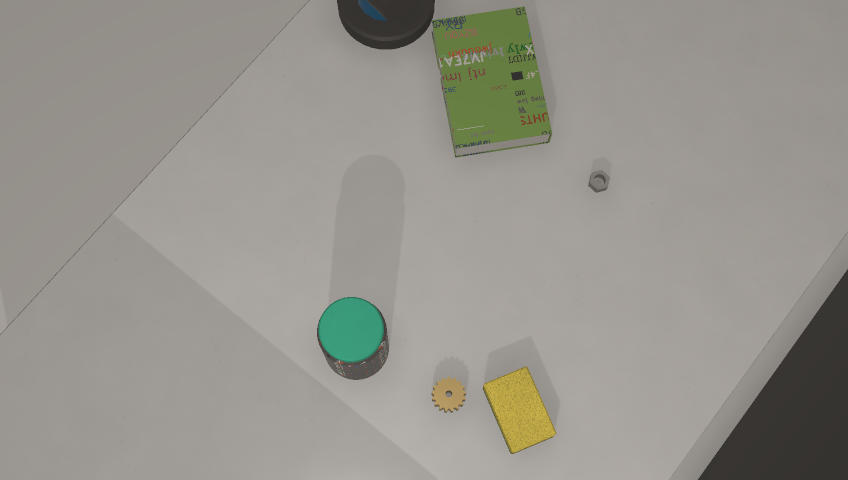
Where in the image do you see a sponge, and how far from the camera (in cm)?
(519, 410), 138.1 cm

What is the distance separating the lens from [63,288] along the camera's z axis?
4.768 ft

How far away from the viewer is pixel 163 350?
143.1cm

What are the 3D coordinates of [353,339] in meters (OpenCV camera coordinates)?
(-0.084, 0.119, 1.302)

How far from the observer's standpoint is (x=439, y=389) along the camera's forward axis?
139.9 centimetres

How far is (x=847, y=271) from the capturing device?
2.123 metres

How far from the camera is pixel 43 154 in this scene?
219.8 cm

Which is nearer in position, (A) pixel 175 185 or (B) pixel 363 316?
(B) pixel 363 316

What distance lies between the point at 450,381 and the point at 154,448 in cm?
38.9

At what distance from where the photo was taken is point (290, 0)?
2297 mm

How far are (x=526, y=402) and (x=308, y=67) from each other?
1.846 feet

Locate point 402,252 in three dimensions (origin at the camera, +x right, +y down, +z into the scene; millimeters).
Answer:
(-29, 17, 1470)

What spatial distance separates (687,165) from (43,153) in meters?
1.330

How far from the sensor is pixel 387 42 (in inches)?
60.13

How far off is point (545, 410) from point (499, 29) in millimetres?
533

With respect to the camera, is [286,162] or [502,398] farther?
[286,162]

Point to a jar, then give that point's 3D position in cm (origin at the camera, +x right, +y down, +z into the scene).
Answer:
(353, 338), at (-8.4, 11.8, 130.3)

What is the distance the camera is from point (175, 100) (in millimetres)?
2232
